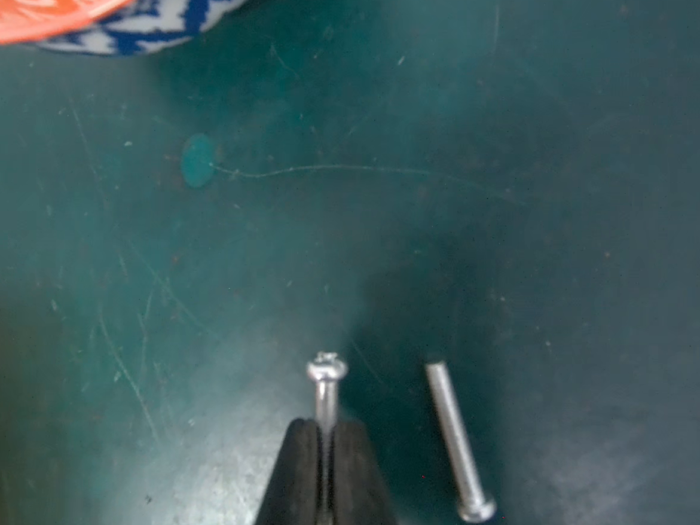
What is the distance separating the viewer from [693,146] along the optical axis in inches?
4.02

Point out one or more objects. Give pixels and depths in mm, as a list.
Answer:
- lone screw (326, 379): 92 mm
- mat (601, 179): 105 mm

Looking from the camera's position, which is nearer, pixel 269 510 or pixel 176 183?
pixel 269 510

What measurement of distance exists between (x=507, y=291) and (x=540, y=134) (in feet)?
0.126

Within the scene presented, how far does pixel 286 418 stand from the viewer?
117 mm

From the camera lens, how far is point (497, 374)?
10.9 cm

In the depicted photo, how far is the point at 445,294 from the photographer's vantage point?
0.110 meters

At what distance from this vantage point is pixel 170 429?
0.399 ft

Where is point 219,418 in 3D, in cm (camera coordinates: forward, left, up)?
(11.9, 3.8, -4.2)

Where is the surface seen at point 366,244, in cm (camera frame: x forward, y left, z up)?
(11.3, -0.4, 0.5)

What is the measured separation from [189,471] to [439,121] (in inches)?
4.64

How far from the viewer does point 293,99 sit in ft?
0.374

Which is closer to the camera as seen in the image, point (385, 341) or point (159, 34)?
point (159, 34)

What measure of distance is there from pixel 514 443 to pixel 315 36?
0.115m

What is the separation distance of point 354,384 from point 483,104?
0.256 feet

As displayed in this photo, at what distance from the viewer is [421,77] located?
4.31 inches

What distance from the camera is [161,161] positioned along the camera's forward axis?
0.120m
